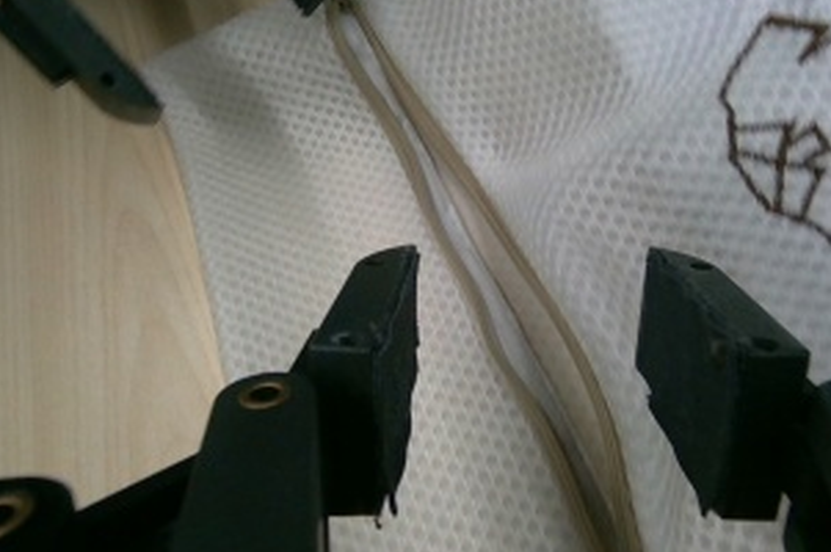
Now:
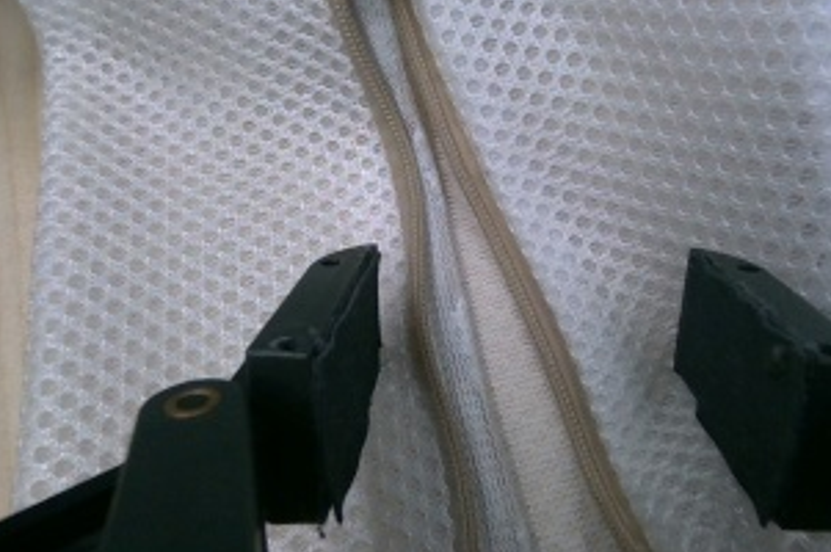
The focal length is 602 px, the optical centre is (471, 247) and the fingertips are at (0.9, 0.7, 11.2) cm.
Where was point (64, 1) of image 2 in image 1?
[182, 92]
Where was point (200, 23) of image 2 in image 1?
[265, 87]
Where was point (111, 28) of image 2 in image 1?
[211, 102]
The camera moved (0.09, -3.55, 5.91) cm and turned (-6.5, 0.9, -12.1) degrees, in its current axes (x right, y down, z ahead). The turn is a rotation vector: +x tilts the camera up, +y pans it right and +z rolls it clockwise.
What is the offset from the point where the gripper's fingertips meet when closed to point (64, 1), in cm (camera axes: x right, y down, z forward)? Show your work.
Same point in image 1: (182, 92)
Lens distortion: small
With the camera's turn undone = (182, 92) rotated by (6.5, -0.9, 12.1) degrees = (206, -47)
Disparity in x = 206 − 64 = 142 px
Pixels from centre = 206 − 471 = -265 px
Depth = (focal length × move right − pixels from centre × move ahead) / disparity = (602 × 0.09 − (-265) × 5.91) / 142 = (54.18 − (-1566.15)) / 142 = 1620.33 / 142 = 11.4 cm
Right of the camera = (x − centre x) × depth / focal length = (64 − 471) × 11.4 / 602 = -7.7 cm
Down from the camera = (y − centre y) × depth / focal length = (1 − 247) × 11.4 / 602 = -4.7 cm
From the fingertips = (right, down, depth) − fingertips = (-7.7, -4.7, 11.4) − (0.9, 0.7, 11.2) = (-8.6, -5.4, 0.2) cm
Between the fingers? no
